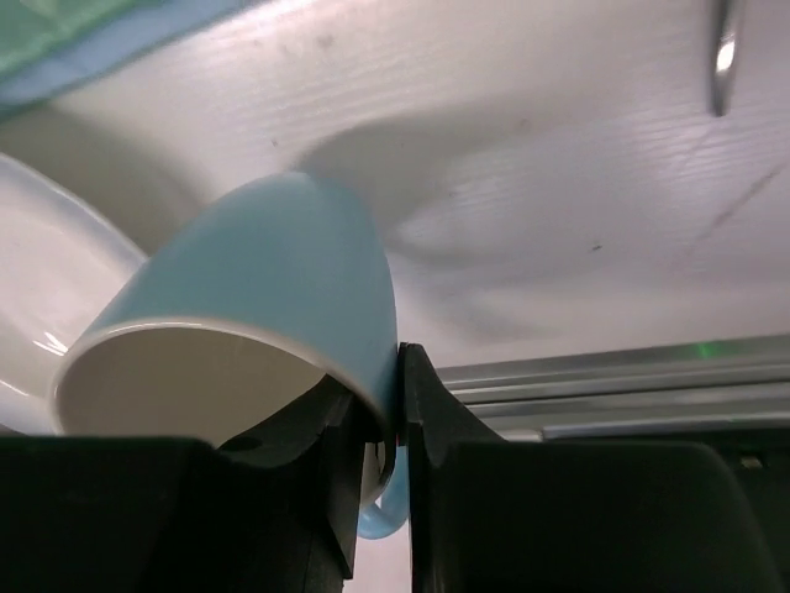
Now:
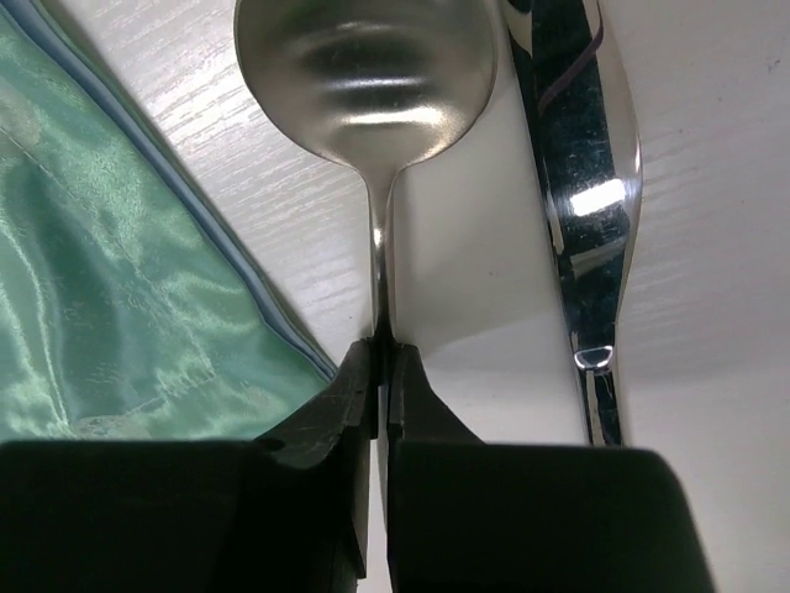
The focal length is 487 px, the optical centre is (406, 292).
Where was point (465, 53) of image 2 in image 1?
out of view
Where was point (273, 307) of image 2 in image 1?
out of view
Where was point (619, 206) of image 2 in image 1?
out of view
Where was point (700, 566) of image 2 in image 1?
on the gripper
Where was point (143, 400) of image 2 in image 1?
out of view
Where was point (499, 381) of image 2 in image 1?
out of view
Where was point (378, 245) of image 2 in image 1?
out of view
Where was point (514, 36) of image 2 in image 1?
out of view
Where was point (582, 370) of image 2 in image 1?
out of view
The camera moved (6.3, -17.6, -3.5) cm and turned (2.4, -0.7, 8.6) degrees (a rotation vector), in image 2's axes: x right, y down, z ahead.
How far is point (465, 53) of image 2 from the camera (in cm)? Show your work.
In image 1: out of view, so can't triangulate
Depth by eye ≈ 9.5 cm
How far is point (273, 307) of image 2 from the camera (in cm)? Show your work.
In image 1: out of view, so can't triangulate
Depth by eye ≈ 14.0 cm
